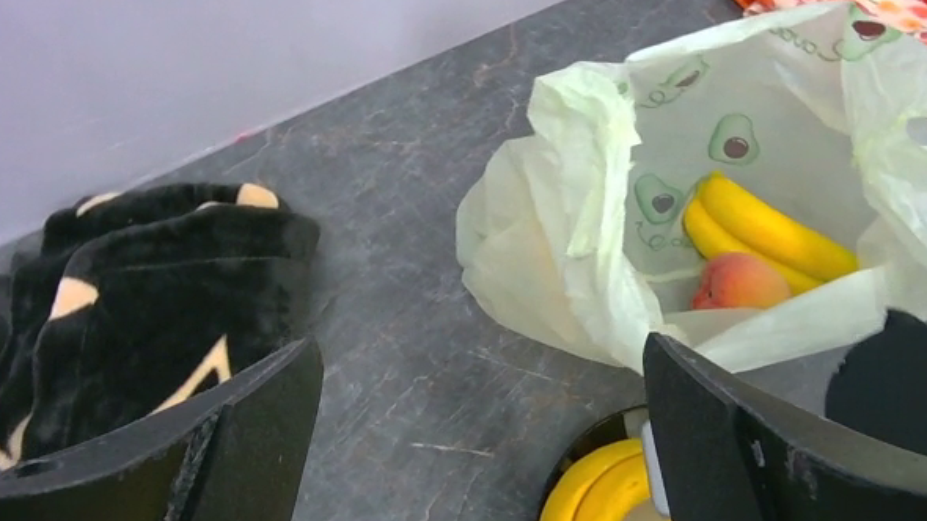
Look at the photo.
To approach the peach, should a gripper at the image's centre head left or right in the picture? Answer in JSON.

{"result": "right"}

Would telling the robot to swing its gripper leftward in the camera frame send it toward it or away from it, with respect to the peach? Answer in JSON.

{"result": "away from it"}

